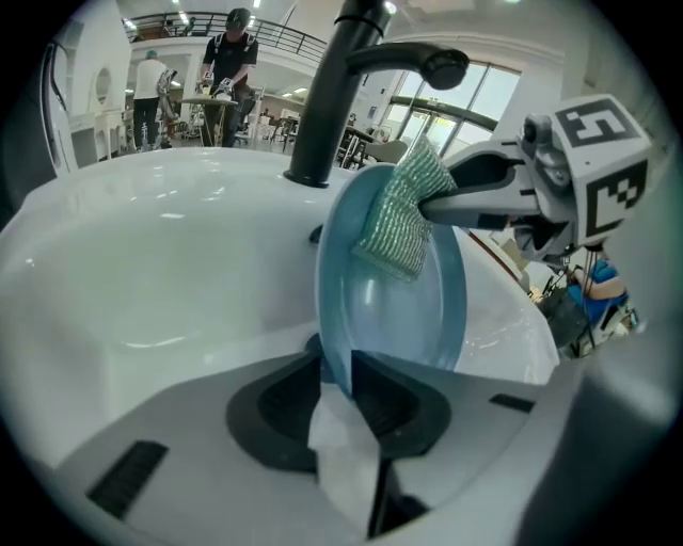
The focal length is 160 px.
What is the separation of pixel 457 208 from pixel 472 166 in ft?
0.192

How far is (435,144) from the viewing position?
2.999 metres

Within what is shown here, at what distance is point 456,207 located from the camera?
0.109 m

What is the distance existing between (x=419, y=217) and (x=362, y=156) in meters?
1.637

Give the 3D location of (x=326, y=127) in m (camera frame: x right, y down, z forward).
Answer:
(-0.011, -0.125, 0.110)

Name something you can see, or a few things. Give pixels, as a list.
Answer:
- faucet spout (427, 64)
- scrubber (397, 219)

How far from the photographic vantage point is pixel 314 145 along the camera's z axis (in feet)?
0.389

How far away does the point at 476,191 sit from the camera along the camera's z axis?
3.89 inches

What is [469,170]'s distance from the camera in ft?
0.376

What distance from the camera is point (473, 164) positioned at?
0.358 ft

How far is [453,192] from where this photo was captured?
11.7 centimetres

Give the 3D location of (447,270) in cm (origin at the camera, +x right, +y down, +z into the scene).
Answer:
(14.6, -0.4, 19.3)

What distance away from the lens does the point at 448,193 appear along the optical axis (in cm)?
12.0

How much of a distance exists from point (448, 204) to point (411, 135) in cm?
529.0
